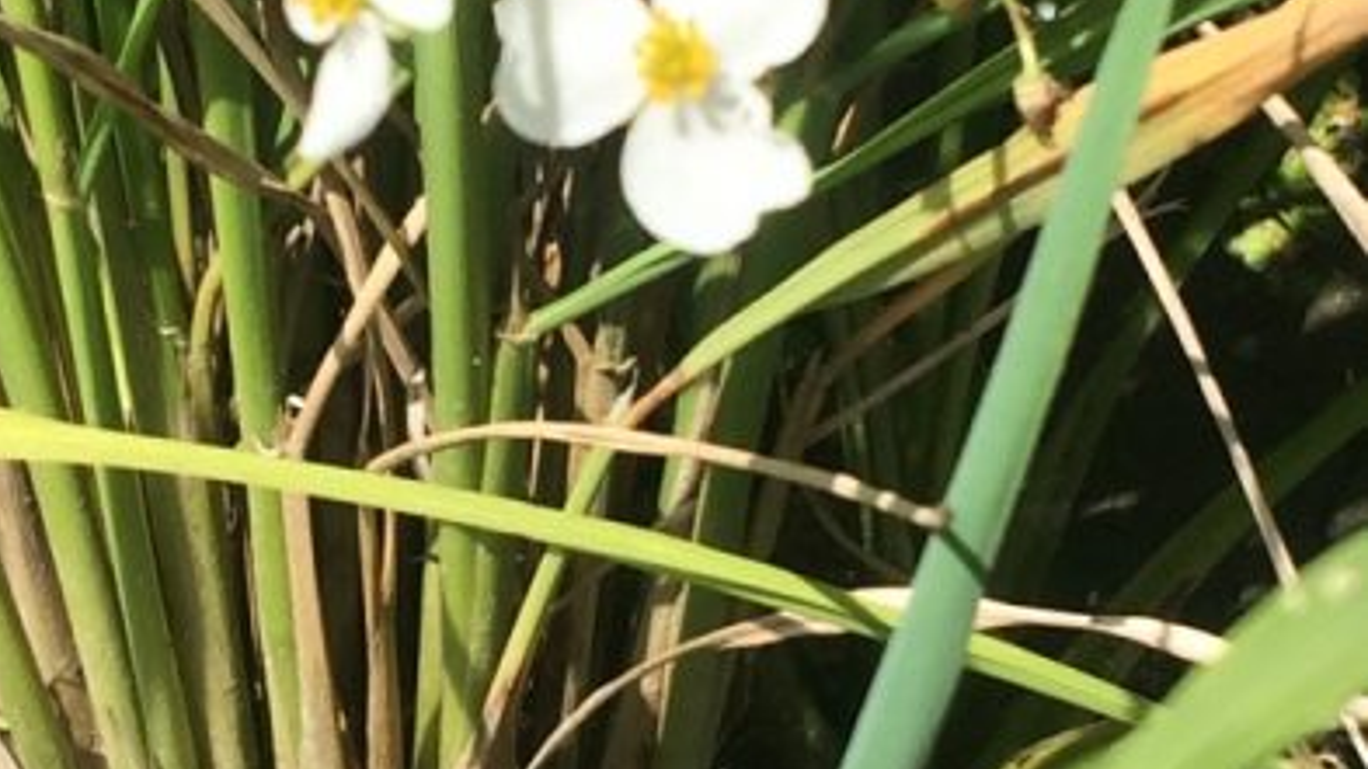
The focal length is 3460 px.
From the lens, the white flower petal @ (x=708, y=172) is about 12 inches away.
